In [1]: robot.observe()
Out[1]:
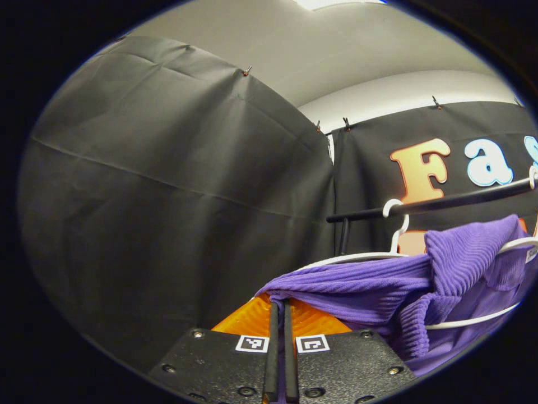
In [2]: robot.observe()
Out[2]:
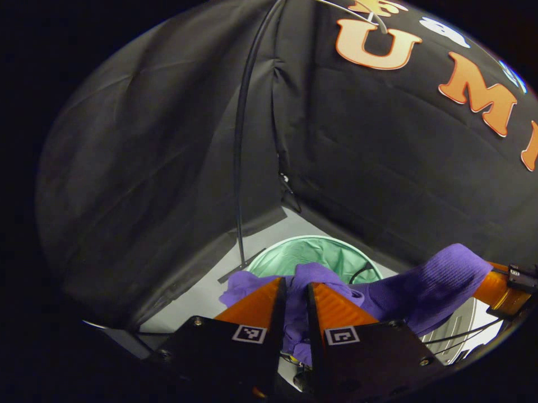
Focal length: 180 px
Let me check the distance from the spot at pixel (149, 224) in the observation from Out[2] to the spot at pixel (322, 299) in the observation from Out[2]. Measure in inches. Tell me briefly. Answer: I'd say 25.4 inches.
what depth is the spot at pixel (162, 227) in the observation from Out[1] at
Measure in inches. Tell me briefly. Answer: It's about 13.9 inches away.
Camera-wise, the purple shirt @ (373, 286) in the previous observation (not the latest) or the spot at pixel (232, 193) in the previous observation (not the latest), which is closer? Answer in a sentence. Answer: The purple shirt @ (373, 286) in the previous observation (not the latest) is nearer the lens.
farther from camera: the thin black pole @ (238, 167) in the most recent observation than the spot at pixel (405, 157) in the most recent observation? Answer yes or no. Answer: No.
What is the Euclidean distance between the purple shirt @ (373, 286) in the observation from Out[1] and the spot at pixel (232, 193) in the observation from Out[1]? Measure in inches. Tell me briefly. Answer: Looks like 17.7 inches.
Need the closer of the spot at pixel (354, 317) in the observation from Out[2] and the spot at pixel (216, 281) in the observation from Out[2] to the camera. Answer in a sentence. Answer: The spot at pixel (354, 317) in the observation from Out[2] is in front.
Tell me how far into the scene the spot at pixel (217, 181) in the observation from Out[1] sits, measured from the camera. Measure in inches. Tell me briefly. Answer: 18.3 inches from the camera.
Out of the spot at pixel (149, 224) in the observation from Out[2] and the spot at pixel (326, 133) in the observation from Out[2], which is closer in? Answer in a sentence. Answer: The spot at pixel (149, 224) in the observation from Out[2] sits closer.
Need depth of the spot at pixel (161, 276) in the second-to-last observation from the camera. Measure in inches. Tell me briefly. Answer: Approximately 12.8 inches.
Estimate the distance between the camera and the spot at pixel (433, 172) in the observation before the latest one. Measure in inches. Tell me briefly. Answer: Around 17.8 inches.
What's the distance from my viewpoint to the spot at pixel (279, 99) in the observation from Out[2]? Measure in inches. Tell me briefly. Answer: Looks like 26.5 inches.
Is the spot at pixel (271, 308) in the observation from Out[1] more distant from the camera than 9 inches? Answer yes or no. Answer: No.
